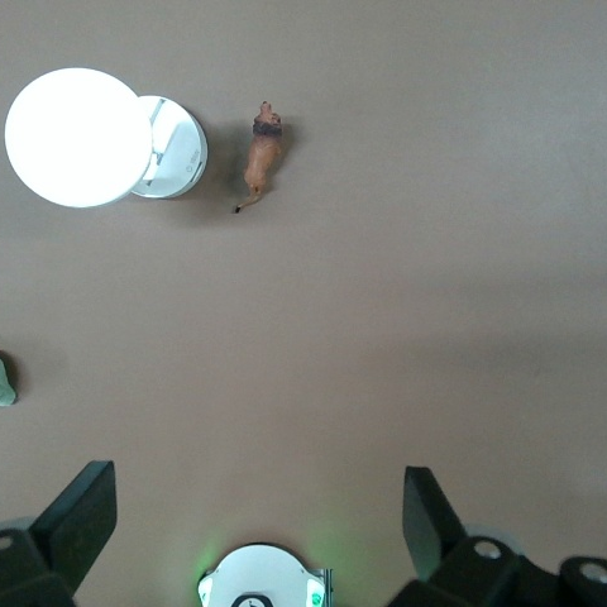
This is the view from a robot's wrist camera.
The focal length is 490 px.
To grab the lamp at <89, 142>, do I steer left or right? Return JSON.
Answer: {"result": "left"}
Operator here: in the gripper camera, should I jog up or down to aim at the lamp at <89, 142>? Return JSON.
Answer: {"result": "up"}
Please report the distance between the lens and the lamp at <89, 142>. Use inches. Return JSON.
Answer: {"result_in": 15.8}
